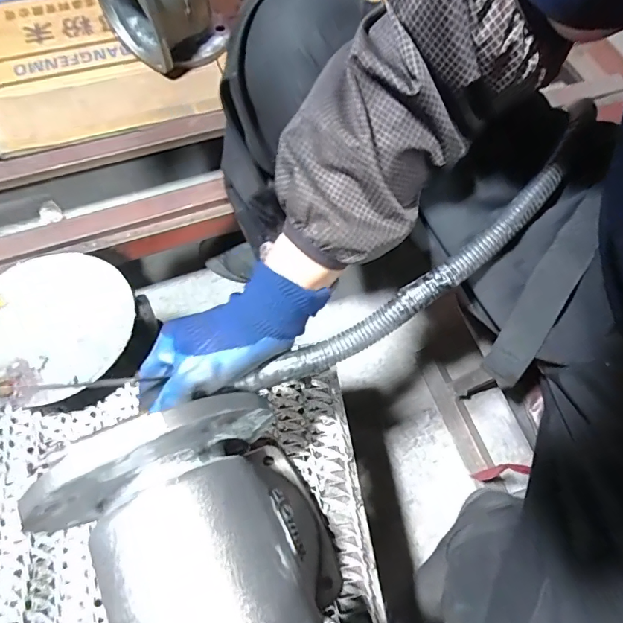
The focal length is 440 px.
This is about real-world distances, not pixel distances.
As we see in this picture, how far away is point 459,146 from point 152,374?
266 millimetres

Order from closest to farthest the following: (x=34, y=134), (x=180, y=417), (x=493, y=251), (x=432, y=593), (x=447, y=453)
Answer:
(x=180, y=417), (x=493, y=251), (x=432, y=593), (x=447, y=453), (x=34, y=134)

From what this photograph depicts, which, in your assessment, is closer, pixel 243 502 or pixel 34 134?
pixel 243 502

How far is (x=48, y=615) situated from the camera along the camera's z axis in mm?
383

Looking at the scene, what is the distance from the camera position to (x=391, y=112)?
0.27m

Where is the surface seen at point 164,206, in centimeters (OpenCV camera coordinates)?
(-22.0, -15.7, 66.4)

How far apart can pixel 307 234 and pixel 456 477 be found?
480 mm

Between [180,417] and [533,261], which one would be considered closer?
[180,417]

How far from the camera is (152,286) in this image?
2.420 feet

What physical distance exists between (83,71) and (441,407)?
32.27 inches

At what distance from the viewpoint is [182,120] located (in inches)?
28.84

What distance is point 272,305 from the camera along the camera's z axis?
12.29 inches

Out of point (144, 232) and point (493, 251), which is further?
point (144, 232)

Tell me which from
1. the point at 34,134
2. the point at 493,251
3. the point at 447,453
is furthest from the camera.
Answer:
the point at 34,134

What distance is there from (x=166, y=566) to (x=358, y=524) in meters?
0.21

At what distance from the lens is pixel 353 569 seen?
39.5 cm

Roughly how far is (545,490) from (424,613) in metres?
0.29

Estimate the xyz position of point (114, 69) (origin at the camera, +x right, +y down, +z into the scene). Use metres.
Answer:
(-0.343, -0.423, 0.777)

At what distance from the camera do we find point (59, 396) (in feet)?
1.38

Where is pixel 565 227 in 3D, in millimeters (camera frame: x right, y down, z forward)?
(196, -64, 328)

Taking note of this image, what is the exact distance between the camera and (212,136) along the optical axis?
758 mm

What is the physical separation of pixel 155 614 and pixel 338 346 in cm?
19.7

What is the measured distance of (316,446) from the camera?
1.443ft
